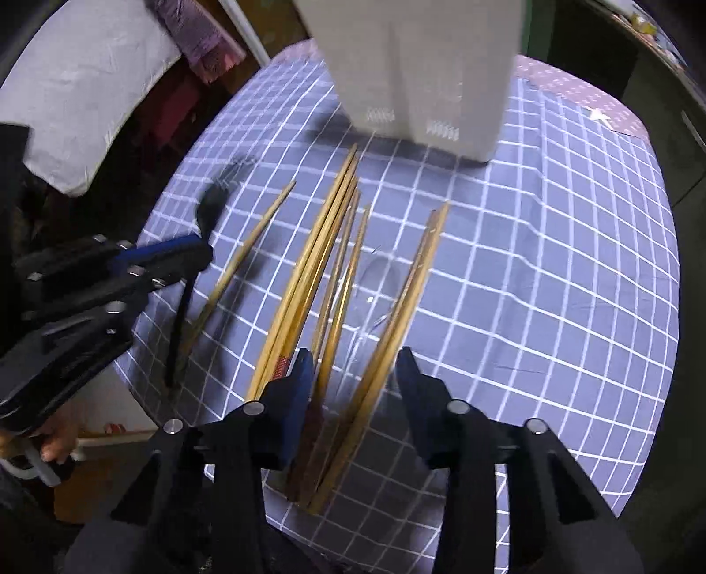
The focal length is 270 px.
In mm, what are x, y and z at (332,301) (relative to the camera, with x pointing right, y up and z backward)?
(-12, -7, -185)

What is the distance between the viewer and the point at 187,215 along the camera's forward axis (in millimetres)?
252

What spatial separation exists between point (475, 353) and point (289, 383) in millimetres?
116

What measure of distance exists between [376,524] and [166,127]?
1433mm

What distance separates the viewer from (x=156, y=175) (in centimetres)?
116.3

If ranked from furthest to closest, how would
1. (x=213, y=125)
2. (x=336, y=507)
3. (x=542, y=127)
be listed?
(x=213, y=125), (x=542, y=127), (x=336, y=507)

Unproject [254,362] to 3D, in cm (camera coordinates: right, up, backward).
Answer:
(-7.1, -5.2, -18.8)

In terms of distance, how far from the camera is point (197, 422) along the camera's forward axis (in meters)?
0.187

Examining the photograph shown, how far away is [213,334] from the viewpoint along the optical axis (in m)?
0.203

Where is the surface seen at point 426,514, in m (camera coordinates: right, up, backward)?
(0.051, -0.149, -0.130)

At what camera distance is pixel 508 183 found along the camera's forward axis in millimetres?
172

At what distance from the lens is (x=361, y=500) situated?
144 mm

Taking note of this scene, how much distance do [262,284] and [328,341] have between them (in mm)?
71

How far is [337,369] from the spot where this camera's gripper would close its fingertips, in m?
0.046

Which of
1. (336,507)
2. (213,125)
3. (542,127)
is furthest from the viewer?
(213,125)

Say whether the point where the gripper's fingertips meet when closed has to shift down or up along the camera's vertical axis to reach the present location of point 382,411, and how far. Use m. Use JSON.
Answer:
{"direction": "down", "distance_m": 0.039}

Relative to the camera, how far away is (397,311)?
0.170 metres

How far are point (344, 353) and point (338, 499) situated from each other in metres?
0.107

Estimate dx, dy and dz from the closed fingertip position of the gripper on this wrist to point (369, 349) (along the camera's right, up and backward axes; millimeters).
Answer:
(11, 0, -41)

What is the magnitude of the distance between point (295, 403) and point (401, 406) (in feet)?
0.306

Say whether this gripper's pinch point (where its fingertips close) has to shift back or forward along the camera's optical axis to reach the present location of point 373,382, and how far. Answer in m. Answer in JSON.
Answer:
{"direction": "forward", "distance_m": 0.031}

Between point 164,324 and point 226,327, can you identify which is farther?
point 164,324

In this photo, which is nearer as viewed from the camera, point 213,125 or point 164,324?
point 164,324

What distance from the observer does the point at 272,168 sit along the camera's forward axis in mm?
234

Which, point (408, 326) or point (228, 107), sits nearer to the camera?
point (408, 326)

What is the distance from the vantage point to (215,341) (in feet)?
0.659

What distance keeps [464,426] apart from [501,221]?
15.3 cm
